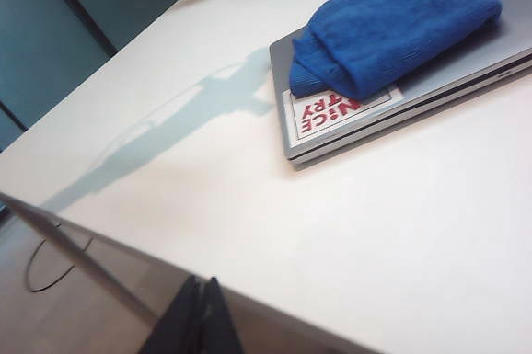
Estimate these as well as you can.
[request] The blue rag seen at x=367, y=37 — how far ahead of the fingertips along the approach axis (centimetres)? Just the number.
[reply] 30
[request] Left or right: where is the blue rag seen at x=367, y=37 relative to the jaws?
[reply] right
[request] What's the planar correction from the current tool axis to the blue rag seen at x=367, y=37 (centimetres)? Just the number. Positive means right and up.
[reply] [11, -4]
